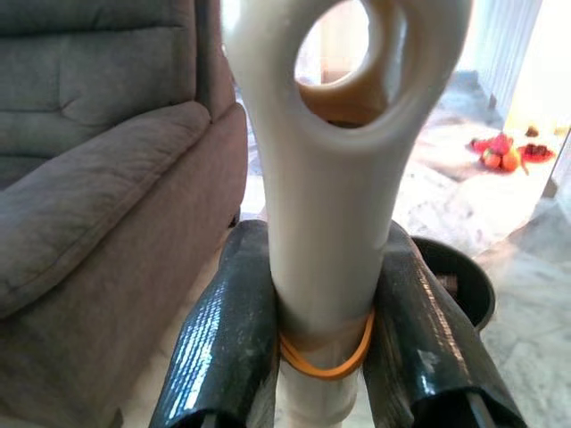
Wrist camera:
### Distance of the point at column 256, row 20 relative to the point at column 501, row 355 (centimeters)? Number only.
107.1

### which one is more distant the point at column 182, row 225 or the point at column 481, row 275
point at column 182, row 225

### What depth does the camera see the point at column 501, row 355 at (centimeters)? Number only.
90.2

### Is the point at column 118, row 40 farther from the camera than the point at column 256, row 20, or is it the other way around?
point at column 118, row 40

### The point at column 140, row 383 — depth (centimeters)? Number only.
91.4

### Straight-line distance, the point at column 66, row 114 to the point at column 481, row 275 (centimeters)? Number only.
105.3

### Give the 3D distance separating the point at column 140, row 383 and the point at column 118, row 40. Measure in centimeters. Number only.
84.6

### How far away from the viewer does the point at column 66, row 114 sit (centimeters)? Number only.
92.1

